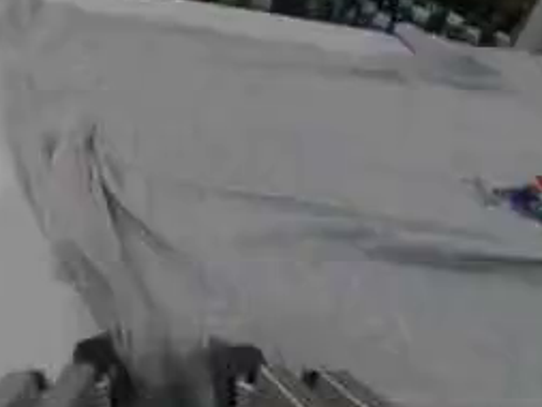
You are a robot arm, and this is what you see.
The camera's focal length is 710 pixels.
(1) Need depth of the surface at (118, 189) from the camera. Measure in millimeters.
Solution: About 302 millimeters.
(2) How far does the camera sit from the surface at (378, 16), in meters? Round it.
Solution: About 1.51 meters.
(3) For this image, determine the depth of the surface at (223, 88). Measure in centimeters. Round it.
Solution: About 43 centimeters.
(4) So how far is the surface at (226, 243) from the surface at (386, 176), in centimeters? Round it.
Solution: About 13 centimeters.
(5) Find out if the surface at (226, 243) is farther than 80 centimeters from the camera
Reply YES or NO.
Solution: NO.
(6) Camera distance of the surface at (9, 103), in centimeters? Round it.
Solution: About 34 centimeters.
